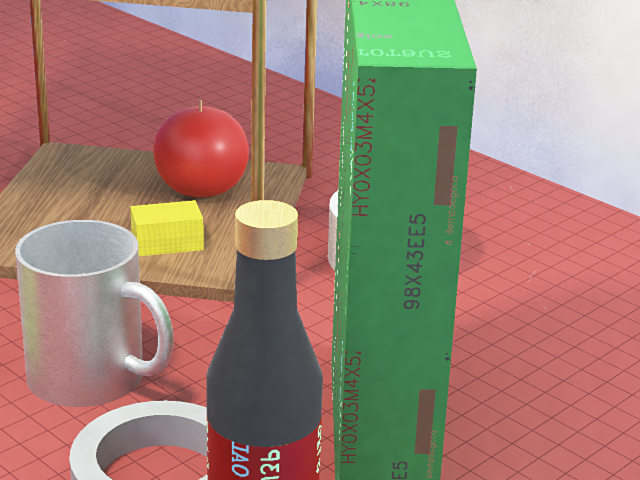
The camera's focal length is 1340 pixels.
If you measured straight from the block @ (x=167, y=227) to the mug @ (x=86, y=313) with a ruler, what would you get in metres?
Roughly 0.204 m.

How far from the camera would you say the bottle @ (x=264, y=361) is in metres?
Roughly 0.661 m.

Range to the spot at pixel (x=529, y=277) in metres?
Roughly 1.076 m.

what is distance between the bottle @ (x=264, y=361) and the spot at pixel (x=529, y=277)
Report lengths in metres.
Roughly 0.460 m.

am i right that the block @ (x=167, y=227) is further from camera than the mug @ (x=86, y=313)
Yes.

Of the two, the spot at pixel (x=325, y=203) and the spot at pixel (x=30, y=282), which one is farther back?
The spot at pixel (x=325, y=203).

